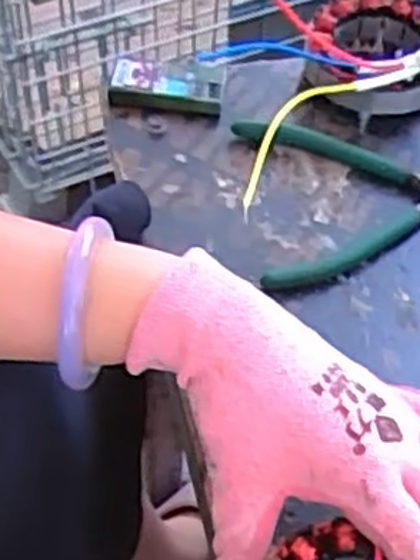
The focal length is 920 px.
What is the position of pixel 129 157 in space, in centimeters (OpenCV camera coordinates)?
(-4.6, -6.9, 53.8)

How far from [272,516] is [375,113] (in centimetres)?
29.8

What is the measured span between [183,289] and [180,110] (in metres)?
0.24

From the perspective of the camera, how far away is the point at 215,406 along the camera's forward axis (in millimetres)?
342

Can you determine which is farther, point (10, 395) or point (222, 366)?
point (10, 395)

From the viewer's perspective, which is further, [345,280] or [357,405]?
[345,280]

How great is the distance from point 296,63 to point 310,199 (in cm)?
11.7

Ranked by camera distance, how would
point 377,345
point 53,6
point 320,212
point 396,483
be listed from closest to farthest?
point 396,483, point 377,345, point 320,212, point 53,6

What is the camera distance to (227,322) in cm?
34.4

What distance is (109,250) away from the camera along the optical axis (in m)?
0.37

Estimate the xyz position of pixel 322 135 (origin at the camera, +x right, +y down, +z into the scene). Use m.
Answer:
(0.066, -0.083, 0.547)

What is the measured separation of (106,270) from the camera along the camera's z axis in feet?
1.18

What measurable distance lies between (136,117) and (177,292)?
24.0 cm

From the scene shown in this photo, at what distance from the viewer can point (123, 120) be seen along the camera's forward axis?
568 mm

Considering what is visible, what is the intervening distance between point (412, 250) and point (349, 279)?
0.144 ft

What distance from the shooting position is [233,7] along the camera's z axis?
1.11 meters

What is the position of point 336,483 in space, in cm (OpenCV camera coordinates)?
(4.7, 7.6, 33.4)

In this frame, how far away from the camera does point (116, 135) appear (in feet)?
1.85

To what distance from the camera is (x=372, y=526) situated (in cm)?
33.1

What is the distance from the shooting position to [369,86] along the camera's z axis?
53.1 cm

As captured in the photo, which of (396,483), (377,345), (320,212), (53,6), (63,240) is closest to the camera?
(396,483)

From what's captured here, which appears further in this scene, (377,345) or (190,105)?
(190,105)
